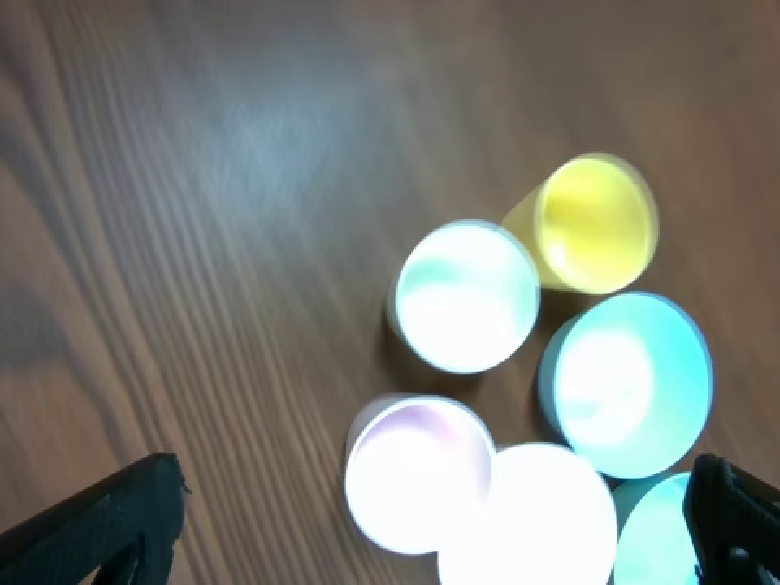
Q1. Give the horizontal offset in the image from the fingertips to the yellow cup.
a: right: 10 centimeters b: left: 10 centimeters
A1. a

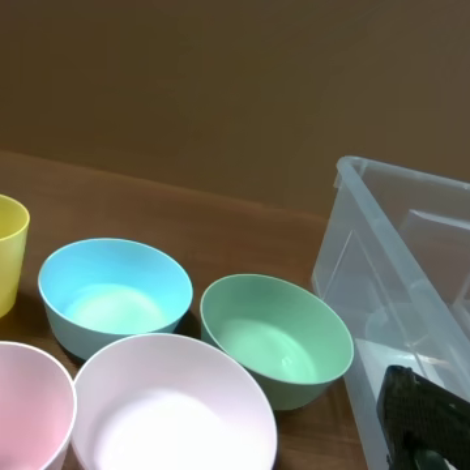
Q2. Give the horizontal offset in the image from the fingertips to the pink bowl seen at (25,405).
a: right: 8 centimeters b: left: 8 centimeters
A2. b

